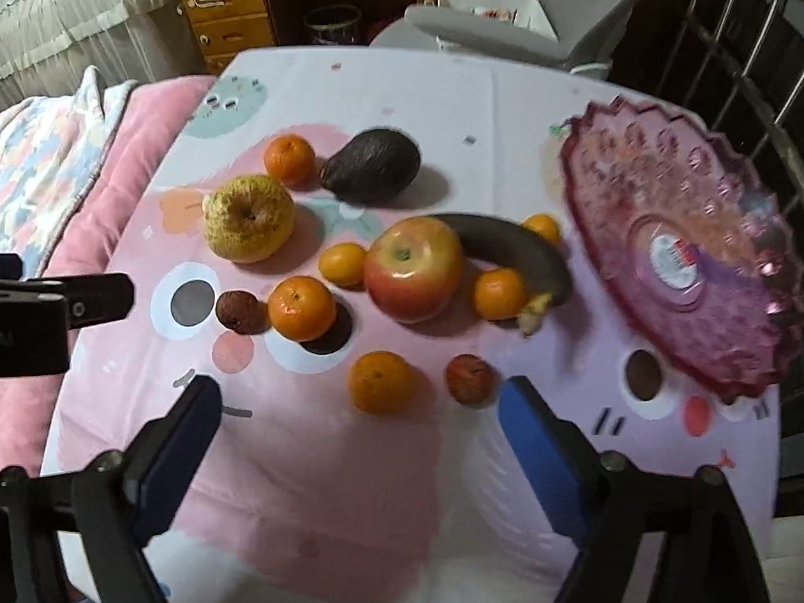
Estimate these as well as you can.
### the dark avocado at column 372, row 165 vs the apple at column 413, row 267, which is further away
I think the dark avocado.

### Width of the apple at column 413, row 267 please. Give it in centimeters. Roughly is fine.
7 cm, roughly.

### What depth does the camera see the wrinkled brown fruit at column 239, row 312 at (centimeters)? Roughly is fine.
Its depth is about 26 cm.

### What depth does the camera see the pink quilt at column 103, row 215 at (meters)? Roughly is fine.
0.53 m.

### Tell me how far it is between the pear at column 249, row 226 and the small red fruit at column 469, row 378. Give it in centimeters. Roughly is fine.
About 18 cm, straight-line.

